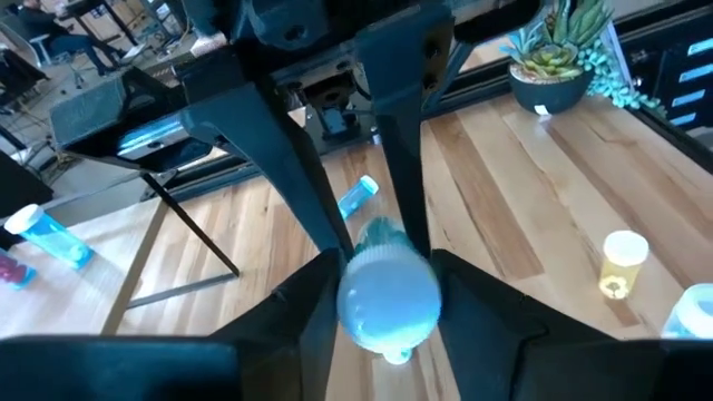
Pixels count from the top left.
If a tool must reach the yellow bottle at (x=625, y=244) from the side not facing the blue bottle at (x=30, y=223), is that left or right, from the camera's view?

Right.

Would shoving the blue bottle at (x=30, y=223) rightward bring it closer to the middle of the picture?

Yes.

